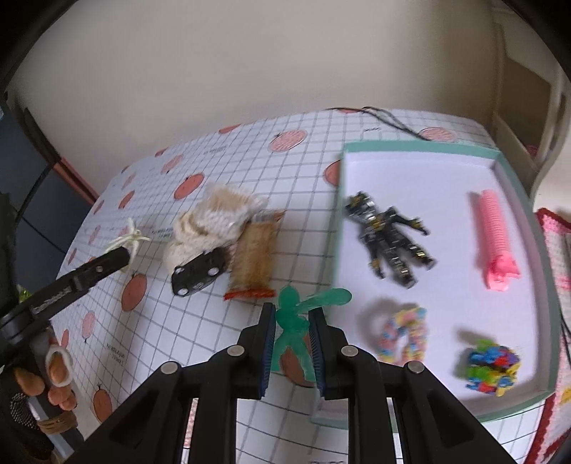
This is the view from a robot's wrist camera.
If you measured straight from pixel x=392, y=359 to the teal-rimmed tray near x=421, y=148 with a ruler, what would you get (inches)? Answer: Around 9.6 inches.
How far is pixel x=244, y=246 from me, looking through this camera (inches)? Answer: Around 8.5 inches.
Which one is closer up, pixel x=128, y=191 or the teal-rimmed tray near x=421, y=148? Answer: The teal-rimmed tray near x=421, y=148.
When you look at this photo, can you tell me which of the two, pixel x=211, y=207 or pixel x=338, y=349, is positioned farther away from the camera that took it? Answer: Pixel x=211, y=207.
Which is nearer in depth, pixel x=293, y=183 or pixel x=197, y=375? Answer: Pixel x=197, y=375.
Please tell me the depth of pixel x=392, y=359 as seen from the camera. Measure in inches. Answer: Around 4.7 inches.
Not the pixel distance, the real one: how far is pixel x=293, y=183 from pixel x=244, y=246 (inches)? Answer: Around 4.6 inches.
